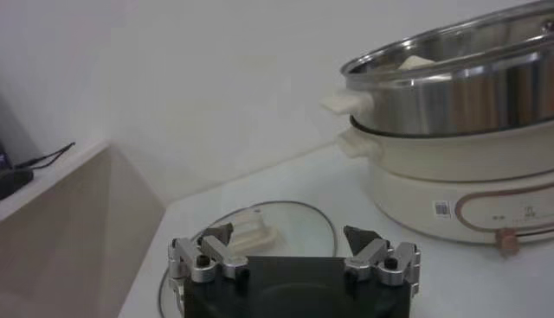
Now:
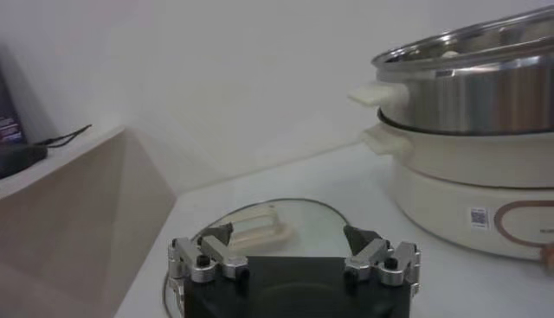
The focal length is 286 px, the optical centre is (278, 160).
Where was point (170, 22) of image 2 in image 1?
[147, 37]
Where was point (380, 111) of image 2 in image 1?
[352, 116]
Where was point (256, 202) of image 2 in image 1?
[243, 207]
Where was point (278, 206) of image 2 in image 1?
[264, 209]
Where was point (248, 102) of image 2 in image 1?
[230, 110]
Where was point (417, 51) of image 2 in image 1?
[383, 56]
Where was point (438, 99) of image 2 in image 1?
[398, 106]
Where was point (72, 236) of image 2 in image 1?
[63, 253]
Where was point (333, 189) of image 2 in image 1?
[315, 189]
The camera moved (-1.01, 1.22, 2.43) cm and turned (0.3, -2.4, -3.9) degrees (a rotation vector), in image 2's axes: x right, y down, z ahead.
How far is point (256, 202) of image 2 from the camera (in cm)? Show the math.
In image 1: (243, 207)
Lens distortion: small
With the camera's turn undone = (243, 207) rotated by (-0.3, 2.4, 3.9) degrees = (252, 206)
Shift in x = 252 - 256 = -4 px, too small to triangulate
Depth by eye: about 56.0 cm
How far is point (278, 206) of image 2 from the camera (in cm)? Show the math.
In image 1: (264, 209)
Lens distortion: small
With the camera's turn undone = (264, 209) rotated by (-0.3, 2.4, 3.9) degrees = (273, 210)
Shift in x = 273 - 278 = -5 px, too small to triangulate
Depth by eye: about 52.1 cm
